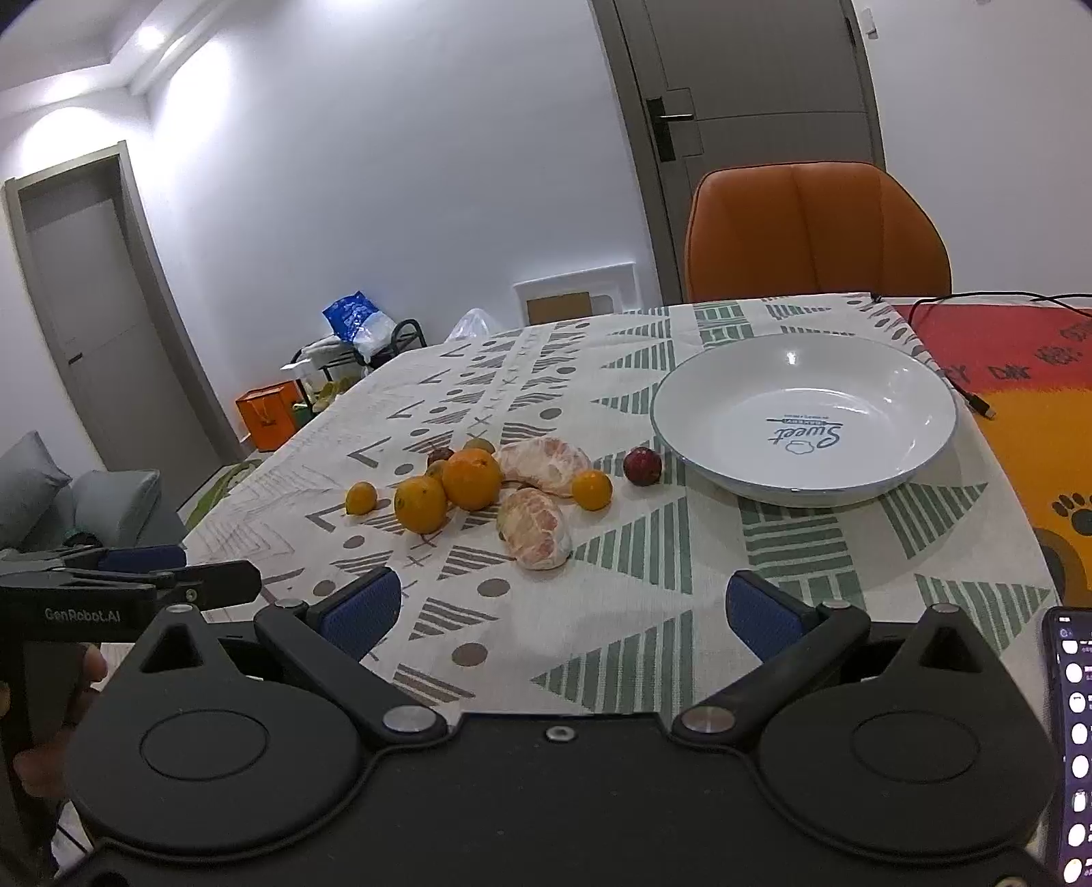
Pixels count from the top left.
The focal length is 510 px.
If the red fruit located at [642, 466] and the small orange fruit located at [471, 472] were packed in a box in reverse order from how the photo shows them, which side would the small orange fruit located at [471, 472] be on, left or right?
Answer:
right
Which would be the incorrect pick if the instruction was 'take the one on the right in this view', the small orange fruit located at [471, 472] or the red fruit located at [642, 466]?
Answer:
the small orange fruit
